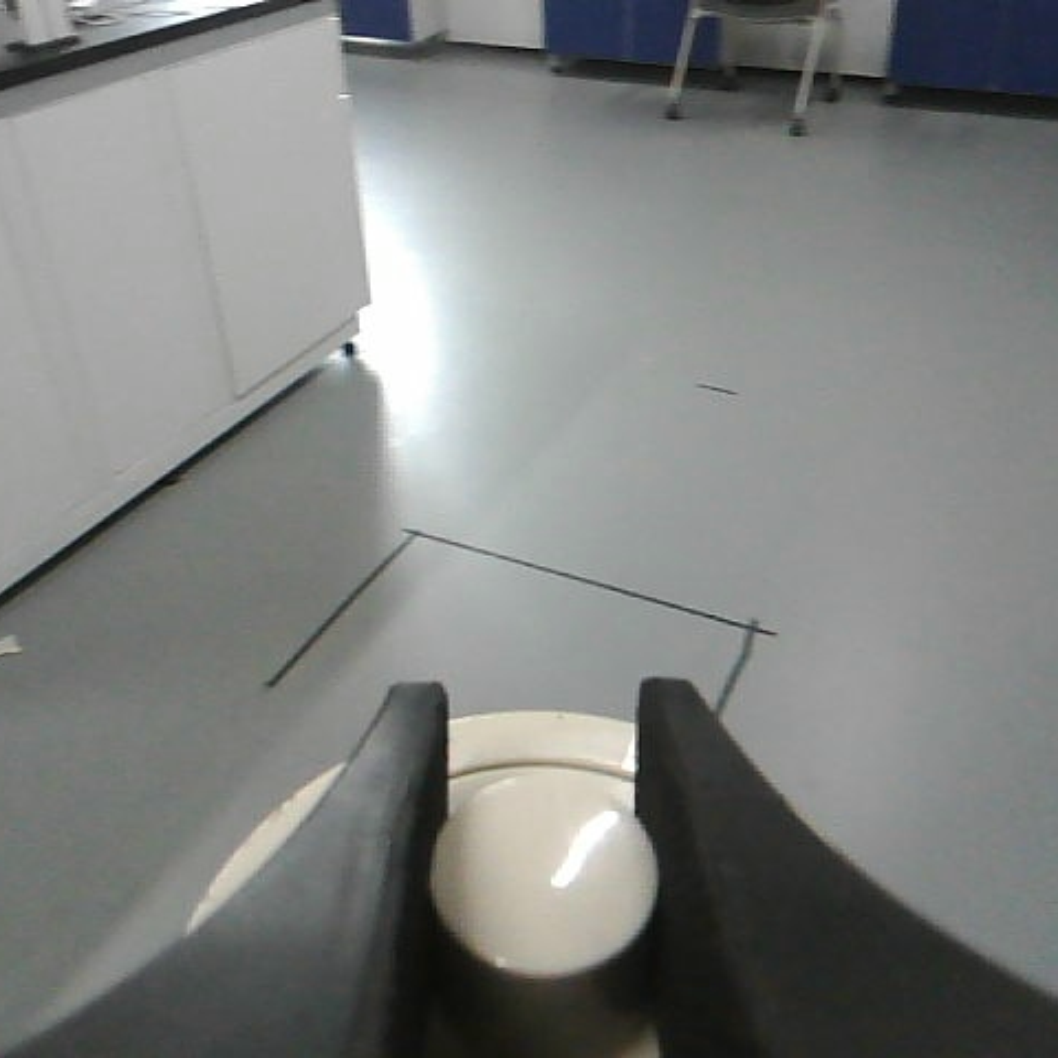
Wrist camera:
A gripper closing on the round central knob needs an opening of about 0.8 in.
